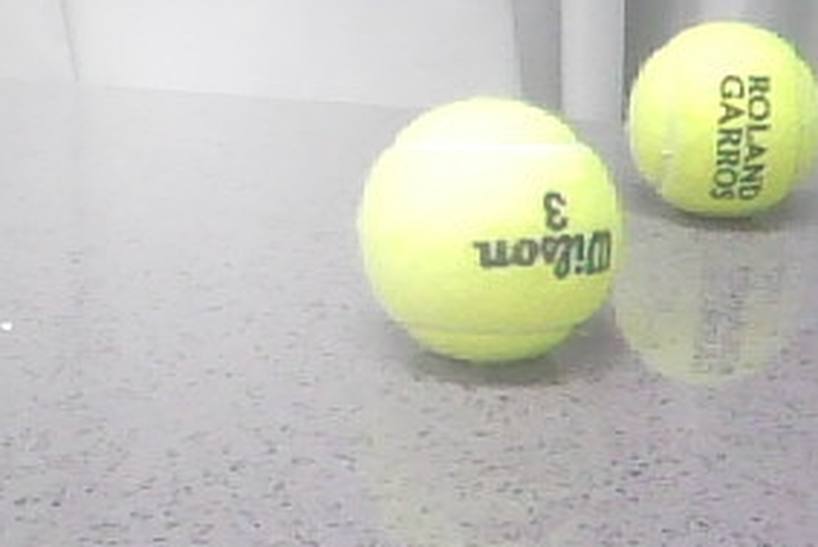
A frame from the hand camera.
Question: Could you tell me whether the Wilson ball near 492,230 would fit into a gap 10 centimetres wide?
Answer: Yes

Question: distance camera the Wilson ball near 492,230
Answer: 33.7 centimetres

